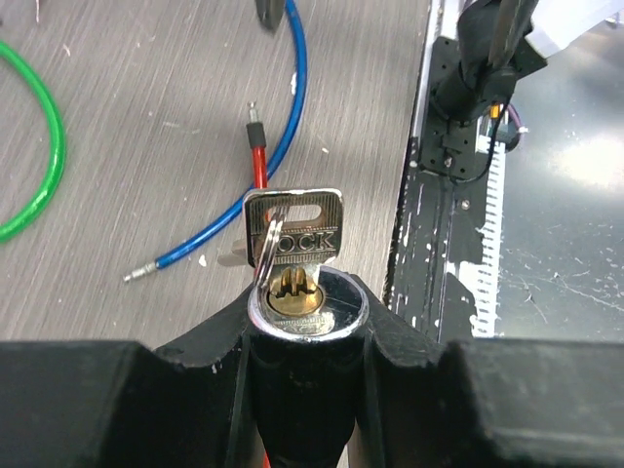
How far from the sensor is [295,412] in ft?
0.248

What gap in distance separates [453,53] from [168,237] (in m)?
0.434

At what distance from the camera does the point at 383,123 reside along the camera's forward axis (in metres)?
0.469

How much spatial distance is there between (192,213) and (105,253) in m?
0.090

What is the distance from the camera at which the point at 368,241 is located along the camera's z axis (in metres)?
0.427

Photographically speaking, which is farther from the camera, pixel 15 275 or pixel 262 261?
pixel 15 275

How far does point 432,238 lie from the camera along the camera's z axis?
443mm

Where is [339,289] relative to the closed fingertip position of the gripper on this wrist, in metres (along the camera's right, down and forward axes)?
(0.008, -0.006, -0.069)

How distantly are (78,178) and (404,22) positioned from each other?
1.472 feet

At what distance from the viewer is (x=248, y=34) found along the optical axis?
46.0 centimetres

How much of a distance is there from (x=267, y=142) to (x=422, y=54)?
10.05 inches

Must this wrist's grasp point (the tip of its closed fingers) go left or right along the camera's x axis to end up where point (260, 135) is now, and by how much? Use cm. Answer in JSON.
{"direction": "left", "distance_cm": 5.1}

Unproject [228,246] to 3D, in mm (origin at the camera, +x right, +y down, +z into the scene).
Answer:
(-86, 11, 394)

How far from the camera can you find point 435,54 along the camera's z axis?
0.502 metres

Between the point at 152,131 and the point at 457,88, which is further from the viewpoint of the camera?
the point at 457,88

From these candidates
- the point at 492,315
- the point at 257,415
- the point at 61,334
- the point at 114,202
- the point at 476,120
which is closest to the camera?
the point at 257,415

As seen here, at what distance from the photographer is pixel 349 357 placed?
0.072 meters

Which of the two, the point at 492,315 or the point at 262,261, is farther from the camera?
the point at 492,315

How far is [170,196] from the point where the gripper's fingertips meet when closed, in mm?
289

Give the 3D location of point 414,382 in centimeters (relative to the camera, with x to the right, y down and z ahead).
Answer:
(1.3, 1.8, 4.8)

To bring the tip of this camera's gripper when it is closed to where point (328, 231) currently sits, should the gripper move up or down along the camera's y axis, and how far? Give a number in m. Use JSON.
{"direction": "up", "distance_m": 0.018}

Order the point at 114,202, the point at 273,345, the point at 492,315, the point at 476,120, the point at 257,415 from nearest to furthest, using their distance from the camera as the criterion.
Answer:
the point at 273,345
the point at 257,415
the point at 114,202
the point at 492,315
the point at 476,120

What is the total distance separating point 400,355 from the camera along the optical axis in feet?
0.236

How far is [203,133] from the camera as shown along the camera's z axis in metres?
0.417

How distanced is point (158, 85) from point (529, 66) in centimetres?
38.4

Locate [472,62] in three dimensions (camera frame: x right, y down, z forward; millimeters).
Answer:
(159, -172, 377)
